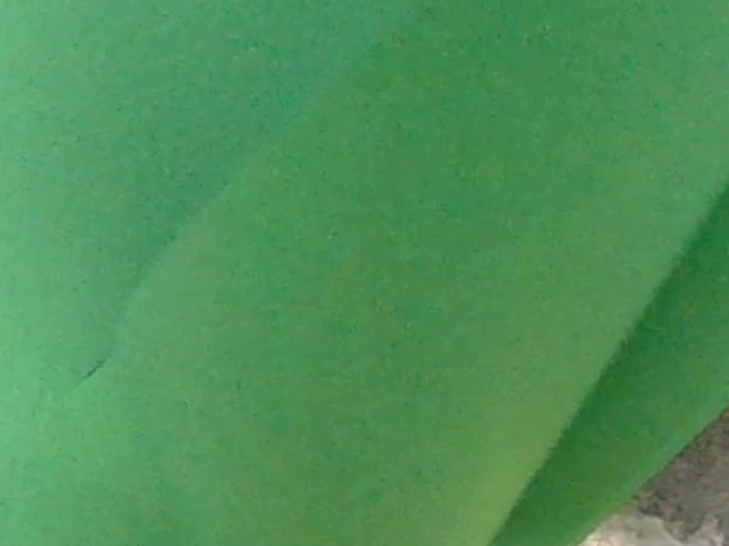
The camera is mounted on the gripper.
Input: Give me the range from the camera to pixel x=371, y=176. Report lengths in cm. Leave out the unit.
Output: 7.5
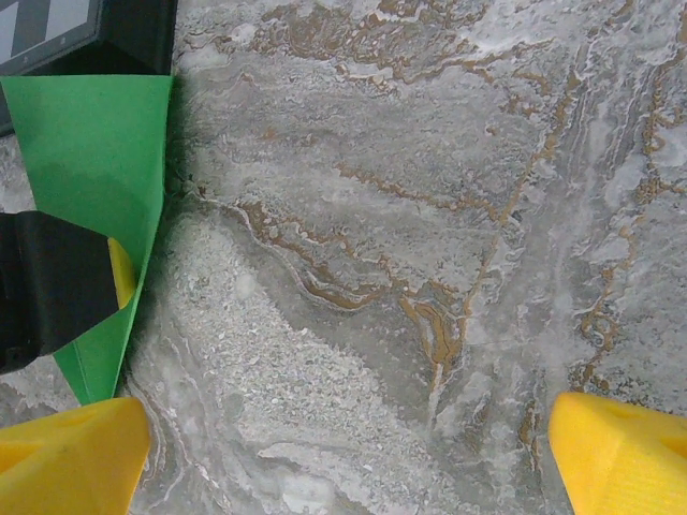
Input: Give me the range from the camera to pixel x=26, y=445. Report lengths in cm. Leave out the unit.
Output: 7.1
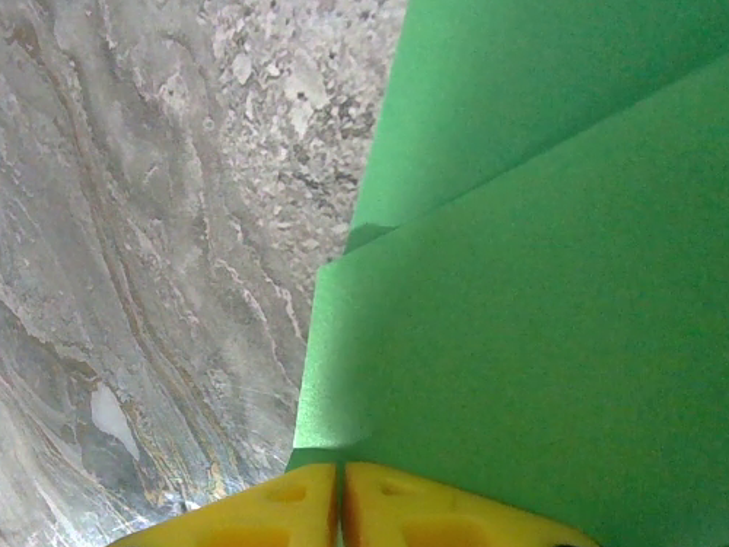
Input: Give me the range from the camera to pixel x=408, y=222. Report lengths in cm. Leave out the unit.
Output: 7.1
